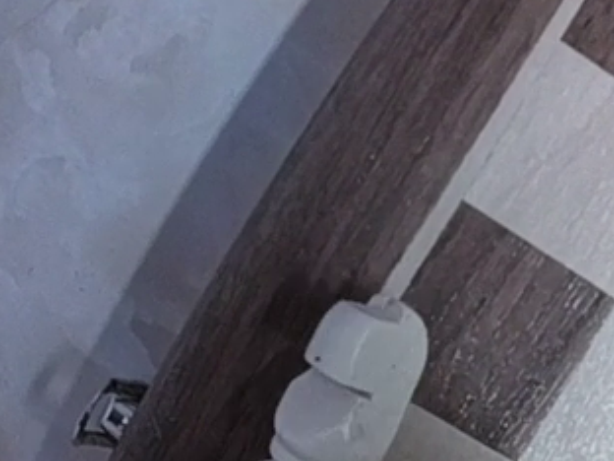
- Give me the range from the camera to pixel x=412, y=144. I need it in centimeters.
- 10.5 centimeters
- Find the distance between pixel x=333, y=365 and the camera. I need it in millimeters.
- 94 millimeters
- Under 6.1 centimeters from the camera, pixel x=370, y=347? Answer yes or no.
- No
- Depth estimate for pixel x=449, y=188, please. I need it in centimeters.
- 10.5 centimeters
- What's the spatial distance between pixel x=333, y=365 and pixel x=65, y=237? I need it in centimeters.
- 6.9 centimeters
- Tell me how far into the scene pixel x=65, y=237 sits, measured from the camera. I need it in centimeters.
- 13.5 centimeters
